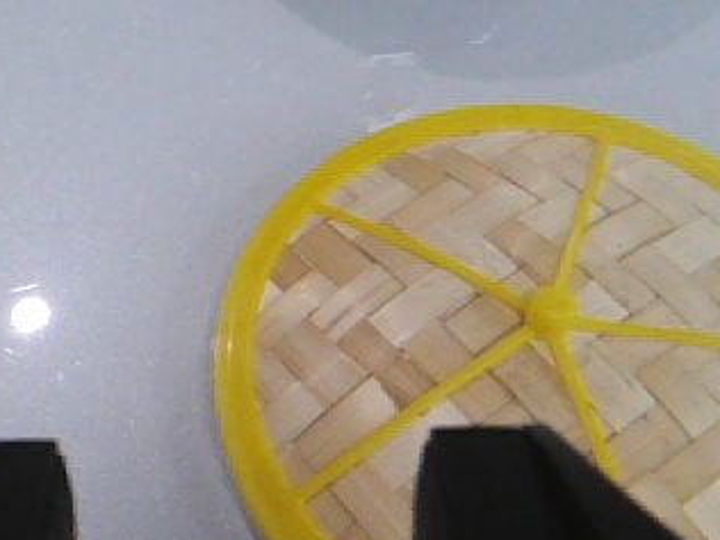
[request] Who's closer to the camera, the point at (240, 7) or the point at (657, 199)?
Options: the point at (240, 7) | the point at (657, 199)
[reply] the point at (657, 199)
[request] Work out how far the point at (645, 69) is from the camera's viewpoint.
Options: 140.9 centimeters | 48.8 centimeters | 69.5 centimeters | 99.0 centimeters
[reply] 48.8 centimeters
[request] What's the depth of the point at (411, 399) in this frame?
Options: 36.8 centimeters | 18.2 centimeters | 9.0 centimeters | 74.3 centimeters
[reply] 36.8 centimeters
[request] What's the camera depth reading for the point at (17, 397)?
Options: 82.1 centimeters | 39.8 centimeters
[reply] 39.8 centimeters
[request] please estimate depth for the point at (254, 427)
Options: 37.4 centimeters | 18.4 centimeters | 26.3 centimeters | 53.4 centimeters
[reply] 37.4 centimeters
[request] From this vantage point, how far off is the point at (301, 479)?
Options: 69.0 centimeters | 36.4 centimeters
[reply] 36.4 centimeters
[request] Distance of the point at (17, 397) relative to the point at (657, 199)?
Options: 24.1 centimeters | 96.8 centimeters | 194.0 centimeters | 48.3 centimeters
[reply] 24.1 centimeters
